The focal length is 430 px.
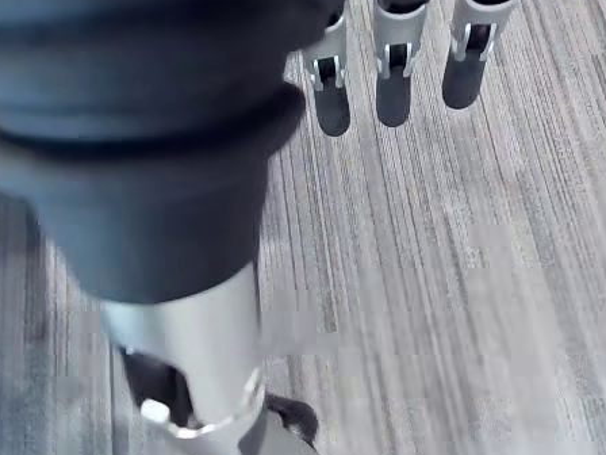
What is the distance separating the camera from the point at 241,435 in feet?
0.355

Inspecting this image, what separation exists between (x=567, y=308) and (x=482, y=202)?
0.171 meters

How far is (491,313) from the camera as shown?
1.784ft

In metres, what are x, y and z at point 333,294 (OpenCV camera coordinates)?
(0.040, 0.088, 0.560)

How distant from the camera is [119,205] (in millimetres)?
66

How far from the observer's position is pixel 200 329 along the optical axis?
3.32 inches

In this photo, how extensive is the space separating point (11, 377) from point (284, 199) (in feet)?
1.355

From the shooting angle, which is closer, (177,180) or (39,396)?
(177,180)

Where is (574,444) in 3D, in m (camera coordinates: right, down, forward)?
(0.324, 0.260, 0.503)

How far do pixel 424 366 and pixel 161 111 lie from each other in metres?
0.540

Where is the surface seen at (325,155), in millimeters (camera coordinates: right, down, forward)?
(32, -104, 607)

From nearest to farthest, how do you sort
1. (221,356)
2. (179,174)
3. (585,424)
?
(179,174) < (221,356) < (585,424)

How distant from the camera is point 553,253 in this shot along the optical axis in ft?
1.823

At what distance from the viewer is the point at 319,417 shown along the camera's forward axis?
52.9 centimetres

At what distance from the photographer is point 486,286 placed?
0.552 meters

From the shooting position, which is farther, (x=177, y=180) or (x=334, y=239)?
(x=334, y=239)

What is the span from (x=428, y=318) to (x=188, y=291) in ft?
1.683

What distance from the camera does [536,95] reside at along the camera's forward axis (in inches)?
24.06

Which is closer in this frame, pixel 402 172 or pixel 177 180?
pixel 177 180

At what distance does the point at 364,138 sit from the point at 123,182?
1.874 ft

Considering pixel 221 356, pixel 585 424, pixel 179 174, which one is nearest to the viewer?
pixel 179 174

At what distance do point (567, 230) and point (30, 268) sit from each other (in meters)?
0.719

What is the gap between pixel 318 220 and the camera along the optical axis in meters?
0.585
